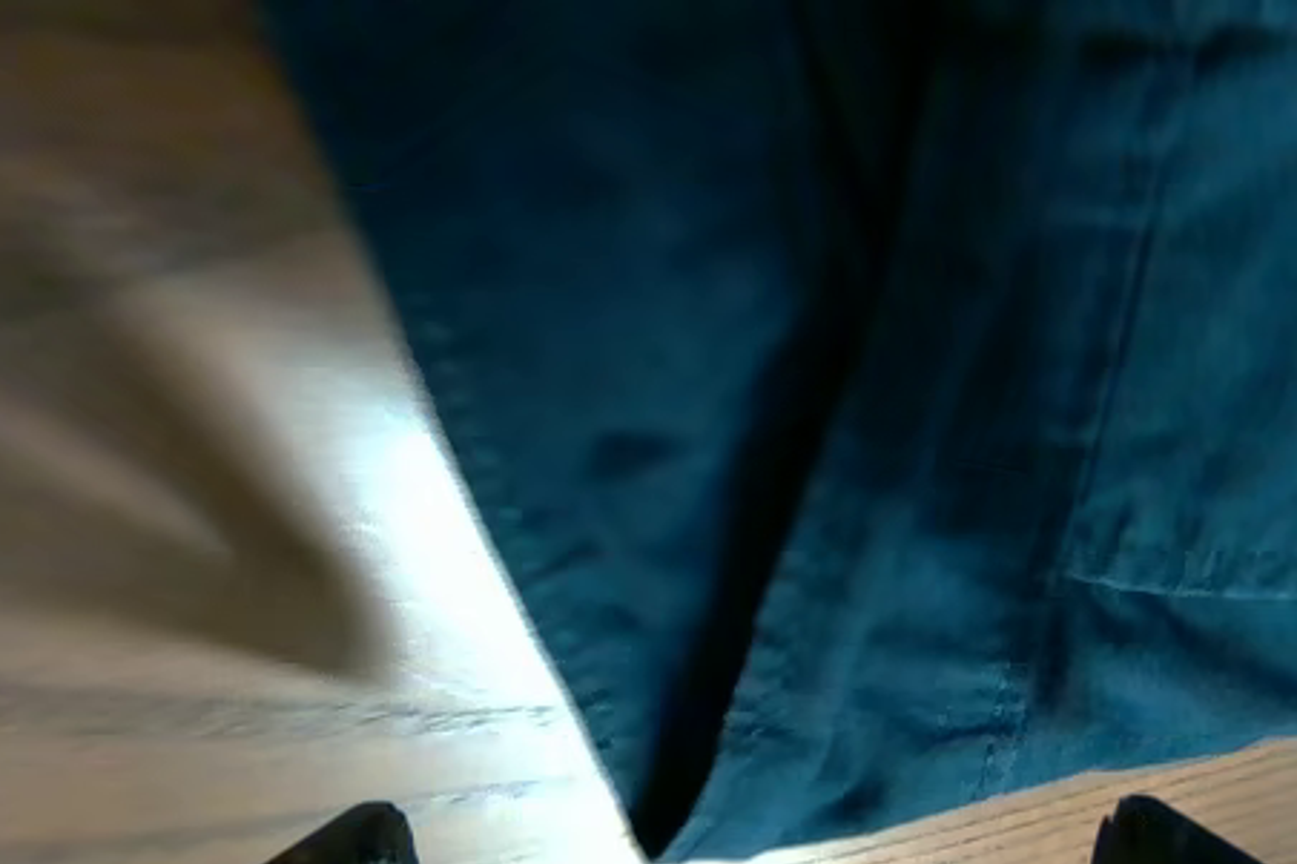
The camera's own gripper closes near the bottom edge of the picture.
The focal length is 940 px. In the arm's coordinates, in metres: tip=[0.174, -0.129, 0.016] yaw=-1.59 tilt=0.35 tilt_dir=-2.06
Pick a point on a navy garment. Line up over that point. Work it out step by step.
Navy garment: pixel (1043, 354)
Where the gripper would land: (683, 662)
Offset right in the image ≈ 0.042 m
Offset up in the image ≈ 0.038 m
Image right, in the arm's axes = (cos(yaw), sin(yaw)) = (cos(-1.59), sin(-1.59)) = (-0.019, -1.000)
Image up, in the arm's axes = (-sin(yaw), cos(yaw)) = (1.000, -0.019)
Move = offset right × image right + offset up × image up = 0.042 × (-0.019, -1.000) + 0.038 × (1.000, -0.019) = (0.037, -0.043) m
Target = tip + move = (0.174, -0.129) + (0.037, -0.043) = (0.211, -0.172) m
Length of the move = √(0.037² + (-0.043)²) = 0.057 m
Lined up before the move (within 0.02 m)? 0.057 ≥ 0.02, so no
